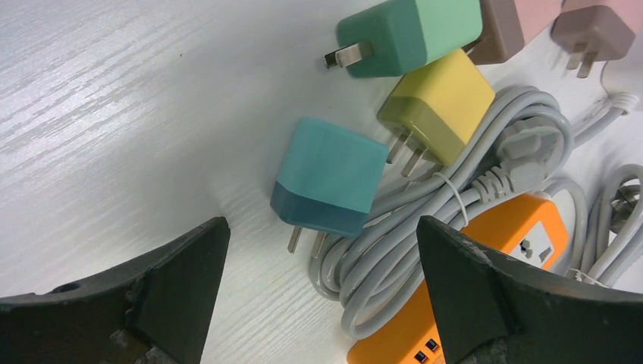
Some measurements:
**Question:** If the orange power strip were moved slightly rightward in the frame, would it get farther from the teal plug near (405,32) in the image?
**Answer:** yes

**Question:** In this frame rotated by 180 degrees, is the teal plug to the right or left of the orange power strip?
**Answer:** right

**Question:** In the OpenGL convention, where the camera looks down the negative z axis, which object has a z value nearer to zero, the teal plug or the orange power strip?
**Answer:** the teal plug

